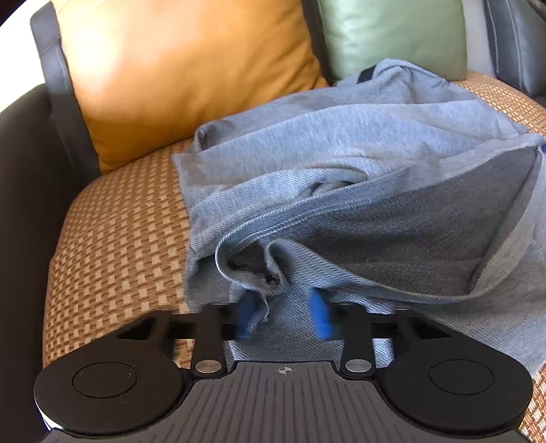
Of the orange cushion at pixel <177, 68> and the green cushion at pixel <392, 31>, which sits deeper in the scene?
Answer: The green cushion.
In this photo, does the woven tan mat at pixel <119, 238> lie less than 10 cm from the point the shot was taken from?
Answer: No.
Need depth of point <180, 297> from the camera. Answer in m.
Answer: 0.190 m.
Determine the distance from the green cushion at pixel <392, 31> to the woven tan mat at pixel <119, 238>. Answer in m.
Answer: 0.529 m.
